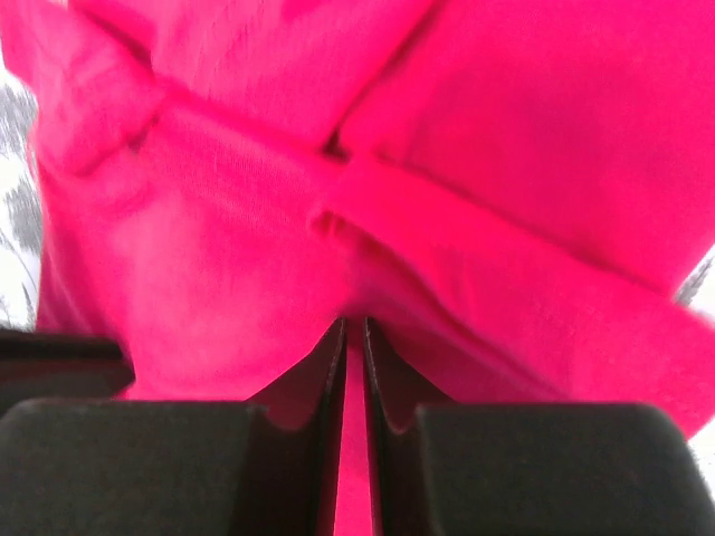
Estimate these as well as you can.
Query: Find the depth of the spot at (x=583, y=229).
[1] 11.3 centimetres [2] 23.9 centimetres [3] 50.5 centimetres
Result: 1
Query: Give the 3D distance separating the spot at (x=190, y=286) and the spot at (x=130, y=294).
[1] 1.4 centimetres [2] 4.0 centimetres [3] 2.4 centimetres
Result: 2
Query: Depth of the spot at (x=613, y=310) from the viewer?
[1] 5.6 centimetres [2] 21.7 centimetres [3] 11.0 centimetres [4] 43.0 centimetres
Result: 3
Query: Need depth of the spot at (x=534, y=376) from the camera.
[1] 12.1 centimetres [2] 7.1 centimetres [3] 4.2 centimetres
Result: 1
